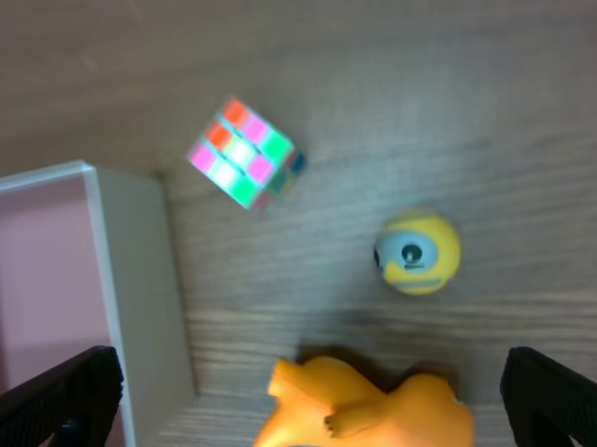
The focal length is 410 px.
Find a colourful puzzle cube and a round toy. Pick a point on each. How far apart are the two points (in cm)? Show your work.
Colourful puzzle cube: pixel (243, 154), depth: about 28.0 cm
Round toy: pixel (417, 246), depth: about 25.6 cm
Gap across the image: about 13.0 cm
Depth gap = 28.0 - 25.6 = 2.4 cm
Total distance = sqrt(gap across the image^2 + depth gap^2) = sqrt(13.0^2 + 2.4^2) = 13.2 cm
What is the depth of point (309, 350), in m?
0.325
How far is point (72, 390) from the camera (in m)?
0.078
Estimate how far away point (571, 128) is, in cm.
29.2
